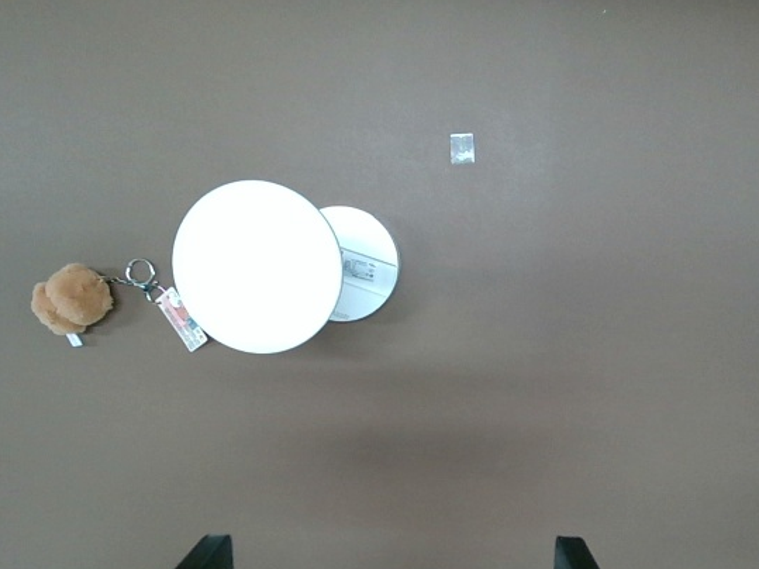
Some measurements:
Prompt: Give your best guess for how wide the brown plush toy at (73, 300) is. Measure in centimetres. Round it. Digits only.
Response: 7

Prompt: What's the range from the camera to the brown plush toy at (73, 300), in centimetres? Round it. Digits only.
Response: 55

